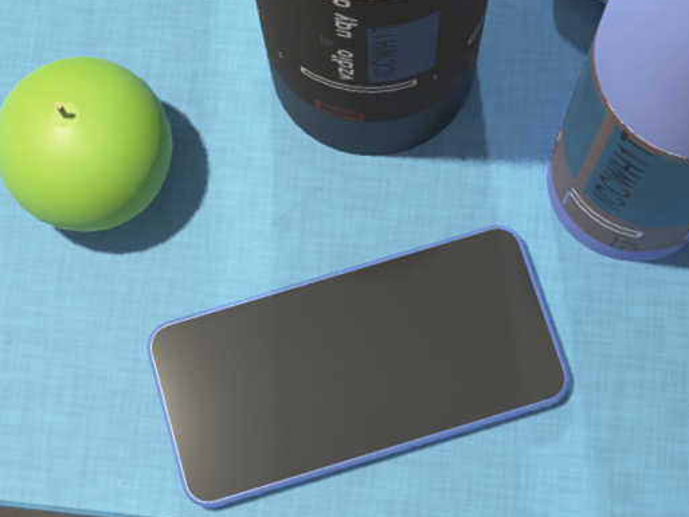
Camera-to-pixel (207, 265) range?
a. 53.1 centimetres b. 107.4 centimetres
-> a.
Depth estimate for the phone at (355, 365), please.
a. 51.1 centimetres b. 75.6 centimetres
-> a.
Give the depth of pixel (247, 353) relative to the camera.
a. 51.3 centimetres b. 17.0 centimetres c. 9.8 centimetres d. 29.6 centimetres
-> a.
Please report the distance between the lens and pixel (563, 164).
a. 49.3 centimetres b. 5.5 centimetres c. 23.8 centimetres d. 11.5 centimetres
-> a.
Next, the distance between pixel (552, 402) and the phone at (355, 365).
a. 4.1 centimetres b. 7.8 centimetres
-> b.
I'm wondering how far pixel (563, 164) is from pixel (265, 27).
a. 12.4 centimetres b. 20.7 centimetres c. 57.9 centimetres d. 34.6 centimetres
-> a.
